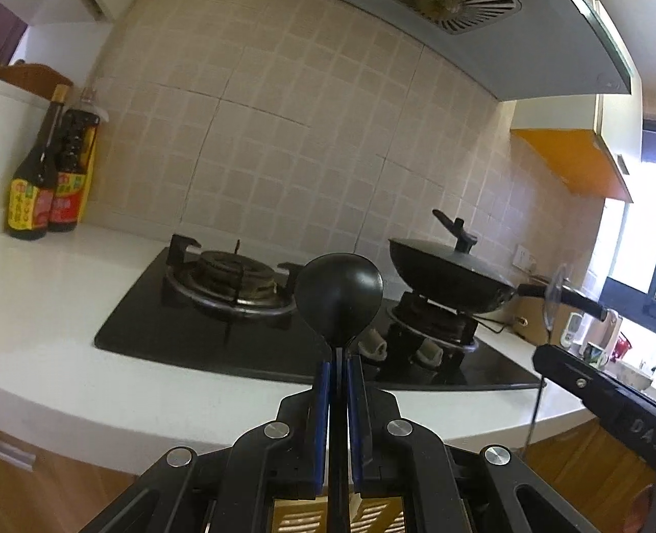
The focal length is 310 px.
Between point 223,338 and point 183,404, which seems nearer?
point 183,404

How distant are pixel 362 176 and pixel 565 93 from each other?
2.254ft

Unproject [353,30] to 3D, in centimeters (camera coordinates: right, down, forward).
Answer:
(6.0, -64.2, 67.4)

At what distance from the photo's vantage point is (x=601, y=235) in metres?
0.976

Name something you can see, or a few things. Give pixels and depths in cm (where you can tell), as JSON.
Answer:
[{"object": "black spoon", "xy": [338, 290], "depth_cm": 12.5}, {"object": "white counter", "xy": [33, 311]}, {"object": "black gas hob", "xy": [257, 341], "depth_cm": 34.2}, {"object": "lidded black wok", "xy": [447, 274], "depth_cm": 52.4}, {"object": "beige slatted utensil holder", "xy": [380, 525]}]

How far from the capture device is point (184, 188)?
26.08 inches

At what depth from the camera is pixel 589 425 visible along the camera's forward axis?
0.550 m

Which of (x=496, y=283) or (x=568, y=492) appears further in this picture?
(x=568, y=492)

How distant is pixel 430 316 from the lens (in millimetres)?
603

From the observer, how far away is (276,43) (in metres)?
0.631

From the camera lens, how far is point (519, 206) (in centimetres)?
100.9

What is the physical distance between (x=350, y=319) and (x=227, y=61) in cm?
75.3

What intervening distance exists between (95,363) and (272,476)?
0.739 ft

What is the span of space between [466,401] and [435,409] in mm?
72

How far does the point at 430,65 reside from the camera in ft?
2.509

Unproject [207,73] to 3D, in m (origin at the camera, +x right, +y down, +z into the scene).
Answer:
(-0.288, -0.463, 0.604)

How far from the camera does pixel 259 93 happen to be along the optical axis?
0.659 m
